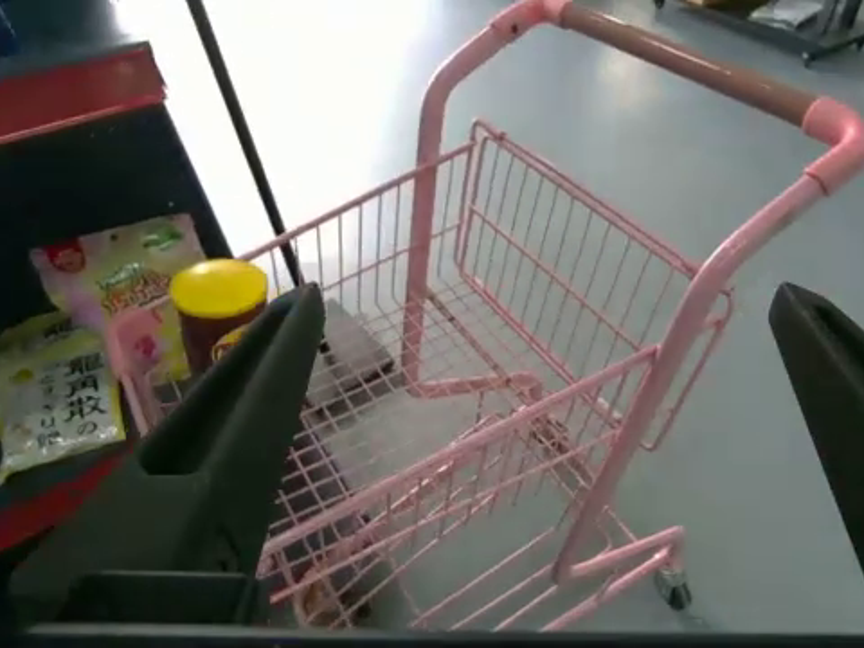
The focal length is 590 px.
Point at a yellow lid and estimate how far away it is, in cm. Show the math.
Pixel: (218, 288)
Endpoints: (170, 288), (265, 288)
Size in the image = 265 − 170 = 95 px
Actual size ≈ 7.0 cm
Distance = focal length × actual size ÷ size in the image = 590 × 7.0 ÷ 95 = 43.5 cm
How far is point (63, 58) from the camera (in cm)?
47.5
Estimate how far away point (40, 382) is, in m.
0.75
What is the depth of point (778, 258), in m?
1.70
